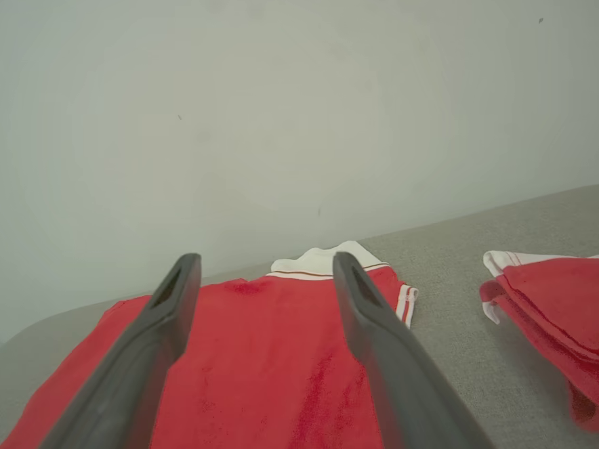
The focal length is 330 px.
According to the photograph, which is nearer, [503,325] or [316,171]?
[503,325]

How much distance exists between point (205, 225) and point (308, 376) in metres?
0.437

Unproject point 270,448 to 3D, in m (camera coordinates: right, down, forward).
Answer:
(-0.020, 0.154, 0.223)

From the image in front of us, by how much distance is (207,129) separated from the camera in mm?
560

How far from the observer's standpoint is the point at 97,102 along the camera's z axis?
21.82 inches

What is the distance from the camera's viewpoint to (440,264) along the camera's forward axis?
0.356 m

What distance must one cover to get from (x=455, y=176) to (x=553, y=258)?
1.157 ft

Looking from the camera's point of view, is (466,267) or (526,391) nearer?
(526,391)

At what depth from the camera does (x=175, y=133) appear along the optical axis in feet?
1.863

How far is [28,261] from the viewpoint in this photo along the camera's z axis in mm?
725

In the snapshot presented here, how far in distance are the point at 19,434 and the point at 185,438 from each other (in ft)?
0.681

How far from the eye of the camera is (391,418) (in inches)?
2.62

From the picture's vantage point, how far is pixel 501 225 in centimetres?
39.9

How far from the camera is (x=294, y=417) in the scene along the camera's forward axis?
0.239 metres

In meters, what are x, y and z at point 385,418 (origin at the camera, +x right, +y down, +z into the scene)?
(0.018, 0.040, 0.069)

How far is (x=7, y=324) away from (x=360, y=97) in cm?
104.7

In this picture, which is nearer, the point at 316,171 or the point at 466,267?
the point at 466,267

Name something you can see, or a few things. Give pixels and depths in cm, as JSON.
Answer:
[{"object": "garment", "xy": [263, 363], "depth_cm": 29.4}]
